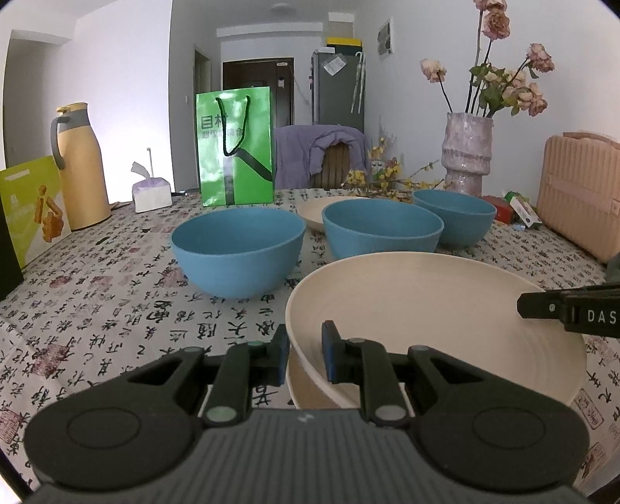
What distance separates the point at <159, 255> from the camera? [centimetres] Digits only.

43.1

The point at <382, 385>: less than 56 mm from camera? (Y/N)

N.

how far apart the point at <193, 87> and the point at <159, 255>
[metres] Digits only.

3.650

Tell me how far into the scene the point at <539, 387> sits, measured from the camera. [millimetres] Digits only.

124

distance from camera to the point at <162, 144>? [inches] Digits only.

102.2

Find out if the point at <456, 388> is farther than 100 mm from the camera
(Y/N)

N.

